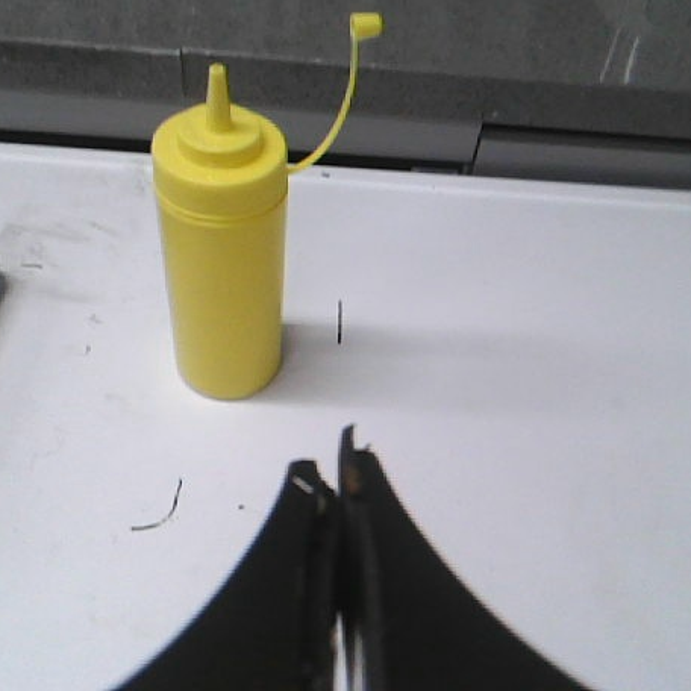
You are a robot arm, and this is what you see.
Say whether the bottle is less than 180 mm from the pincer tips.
nope
